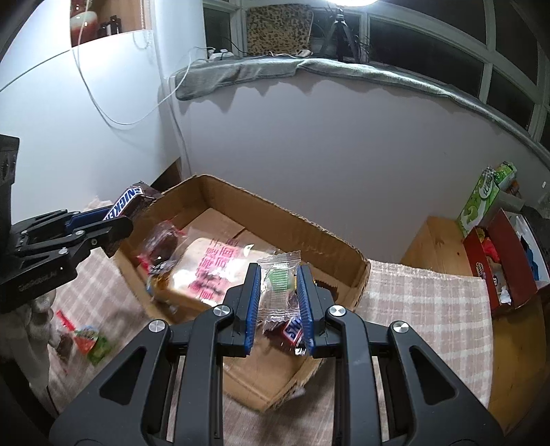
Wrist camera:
**Question:** What is the depth value of the spot at (177, 208), in centimetres?
**Answer:** about 28.3 cm

**Question:** How far is the spot at (327, 164) beyond the spot at (328, 284) as seen from the camera, in centimetres?
**Answer:** about 39.6 cm

**Question:** If I drew a straight line from the spot at (327, 164) to the spot at (99, 177), how long would it be, in centimetres?
**Answer:** about 66.2 cm

**Question:** How far away from the viewer does the spot at (324, 52) sit, in centimetres?
**Answer:** about 80.2 cm

**Question:** What depth does the camera see the spot at (290, 183) at, in centimetres?
**Answer:** about 70.8 cm

